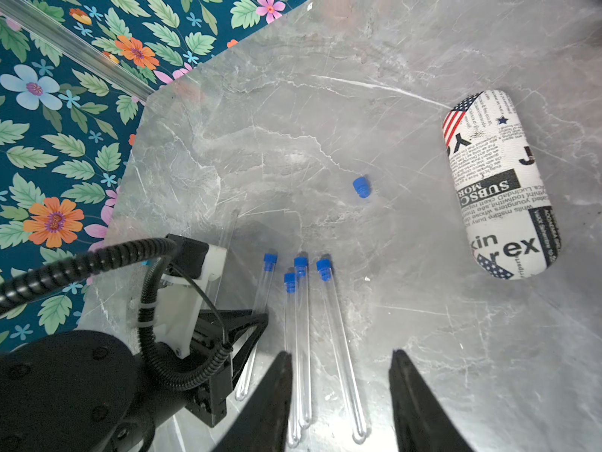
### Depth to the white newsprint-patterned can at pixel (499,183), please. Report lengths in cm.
17.8

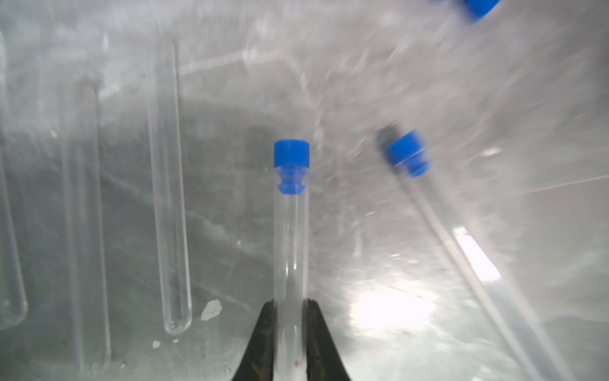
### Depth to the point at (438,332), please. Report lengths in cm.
11.5

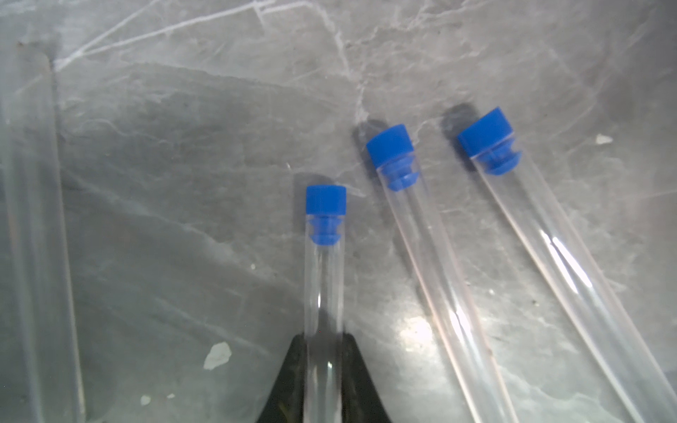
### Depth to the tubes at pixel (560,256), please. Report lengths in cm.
9.0

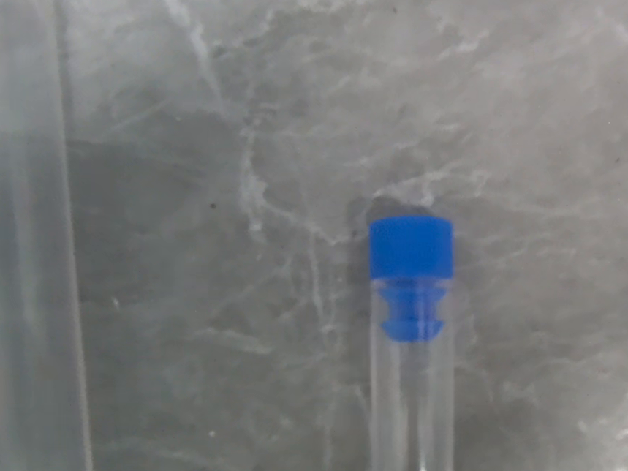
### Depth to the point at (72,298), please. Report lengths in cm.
11.5

